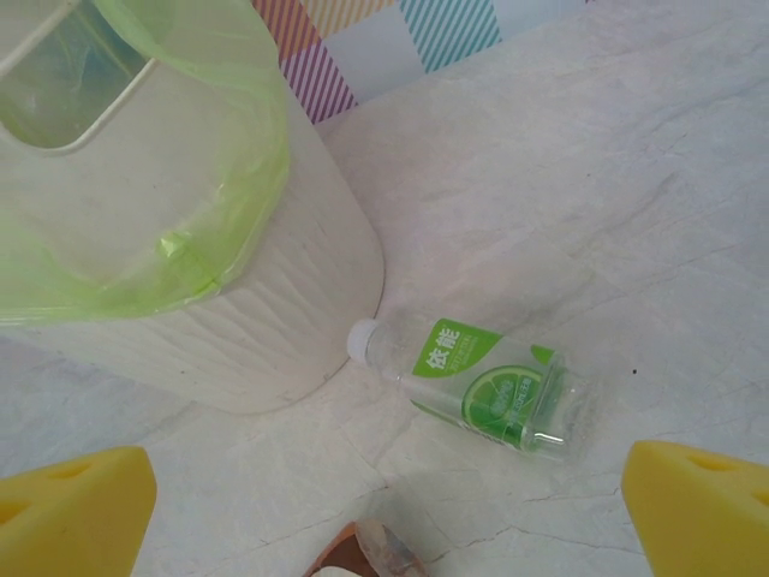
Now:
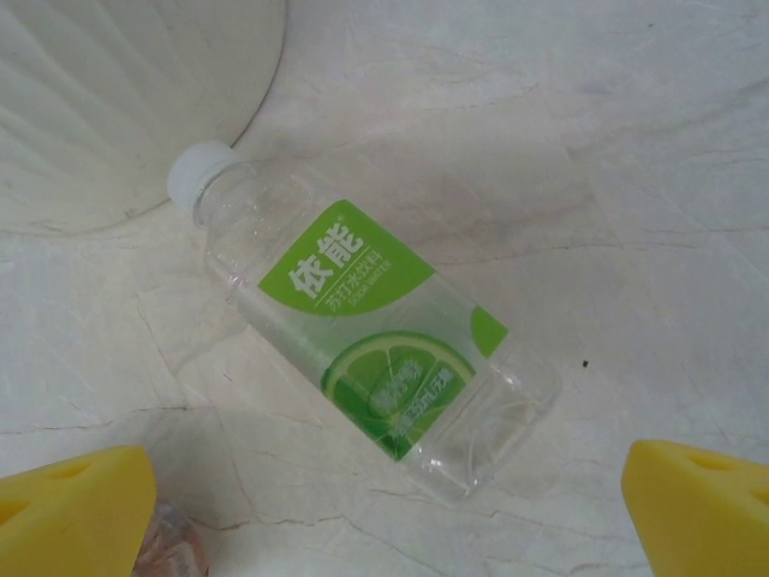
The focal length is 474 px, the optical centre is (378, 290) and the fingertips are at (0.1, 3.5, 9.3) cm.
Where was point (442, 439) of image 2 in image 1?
[536, 414]
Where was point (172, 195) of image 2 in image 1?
[351, 353]
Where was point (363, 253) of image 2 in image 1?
[461, 337]
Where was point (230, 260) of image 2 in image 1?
[392, 372]
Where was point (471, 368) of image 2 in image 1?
[539, 373]
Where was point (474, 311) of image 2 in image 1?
[531, 347]
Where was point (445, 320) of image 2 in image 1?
[517, 355]
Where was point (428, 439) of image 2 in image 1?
[530, 420]
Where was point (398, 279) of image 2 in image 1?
[484, 343]
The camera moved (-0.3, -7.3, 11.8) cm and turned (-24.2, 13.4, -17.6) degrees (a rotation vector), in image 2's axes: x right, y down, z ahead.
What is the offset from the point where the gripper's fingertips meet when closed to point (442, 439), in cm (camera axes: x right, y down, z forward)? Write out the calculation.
Match in image 1: (536, 414)
Lens distortion: small
Without the rotation = (536, 414) rotated by (24.2, -13.4, 17.6) degrees = (405, 234)
Parallax in y = 234 - 439 = -205 px
Pixels from centre = 234 - 290 = -56 px
Depth = (focal length * move down - pixels from centre * move ahead) / parallax = (474 * (-7.3) - (-56) * 11.8) / (-205) = (-3460.2 - (-660.8)) / (-205) = -2799.4 / (-205) = 13.7 cm
Right of the camera = (x - centre x) * depth / focal length = (442 - 378) * 13.7 / 474 = 1.8 cm
Down from the camera = (y - centre y) * depth / focal length = (439 - 290) * 13.7 / 474 = 4.3 cm
Offset = (right, down, depth) - fingertips = (1.8, 4.3, 13.7) - (0.1, 3.5, 9.3) = (1.7, 0.8, 4.4) cm
Between the fingers? no
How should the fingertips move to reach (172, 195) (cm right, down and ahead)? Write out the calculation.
Match in image 1: (351, 353)
Lens distortion: small
Without the rotation = (351, 353) rotated by (24.2, -13.4, 17.6) degrees = (246, 118)
Parallax in y = 118 - 195 = -77 px
Pixels from centre = 118 - 290 = -172 px
Depth = (focal length * move down - pixels from centre * move ahead) / parallax = (474 * (-7.3) - (-172) * 11.8) / (-77) = (-3460.2 - (-2029.6)) / (-77) = -1430.6 / (-77) = 18.6 cm
Right of the camera = (x - centre x) * depth / focal length = (172 - 378) * 18.6 / 474 = -8.1 cm
Down from the camera = (y - centre y) * depth / focal length = (195 - 290) * 18.6 / 474 = -3.7 cm
Offset = (right, down, depth) - fingertips = (-8.1, -3.7, 18.6) - (0.1, 3.5, 9.3) = (-8.2, -7.2, 9.3) cm
Between the fingers? no
